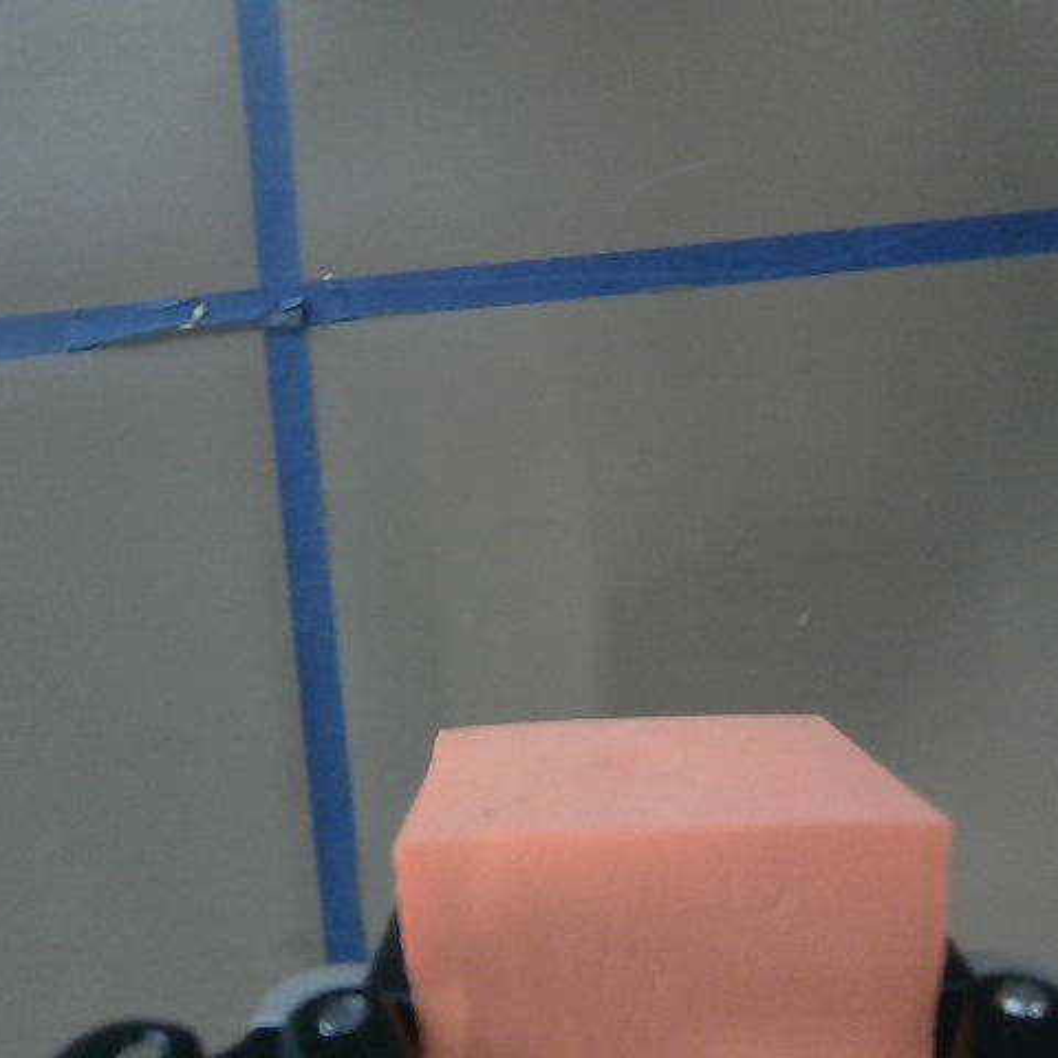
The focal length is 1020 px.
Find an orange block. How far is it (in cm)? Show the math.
Position in the image: (688, 887)
Endpoints: (397, 887), (946, 887)
Size in pixels = 946 − 397 = 549 px
Actual size ≈ 5.8 cm
Depth = focal length × actual size / size in pixels = 1020 × 5.8 / 549 = 10.8 cm
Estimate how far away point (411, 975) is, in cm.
10.9
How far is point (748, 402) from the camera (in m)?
0.236
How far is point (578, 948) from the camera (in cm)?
10.7
